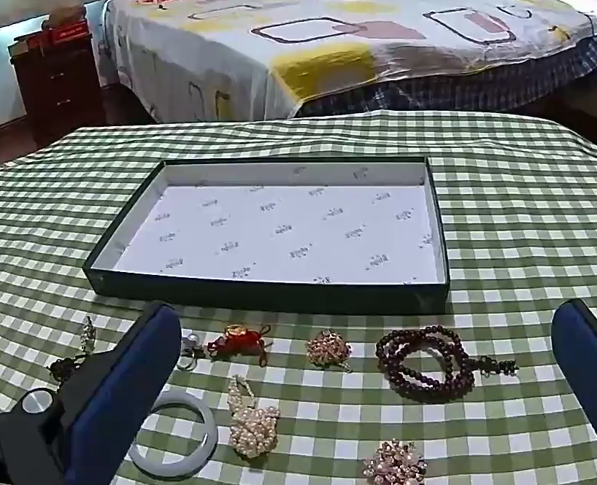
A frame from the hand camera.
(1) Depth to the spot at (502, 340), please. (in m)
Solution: 0.323 metres.
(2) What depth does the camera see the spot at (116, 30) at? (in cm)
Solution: 190.7 centimetres.
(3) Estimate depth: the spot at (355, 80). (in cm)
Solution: 82.5 centimetres.
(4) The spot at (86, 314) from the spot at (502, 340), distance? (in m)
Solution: 0.368 metres.
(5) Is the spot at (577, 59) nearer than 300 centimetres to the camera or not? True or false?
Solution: True.
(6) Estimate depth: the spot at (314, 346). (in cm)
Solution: 34.2 centimetres.
